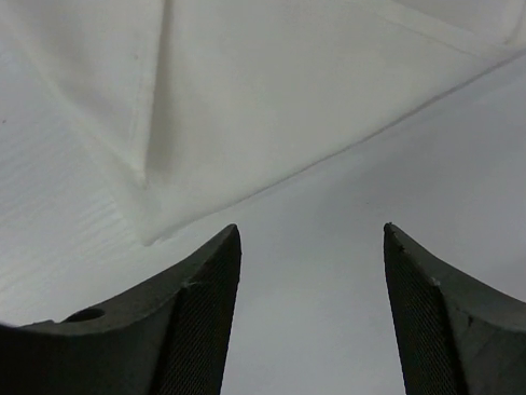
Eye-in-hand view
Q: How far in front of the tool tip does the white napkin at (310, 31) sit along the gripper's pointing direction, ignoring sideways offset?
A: around 12.8 centimetres
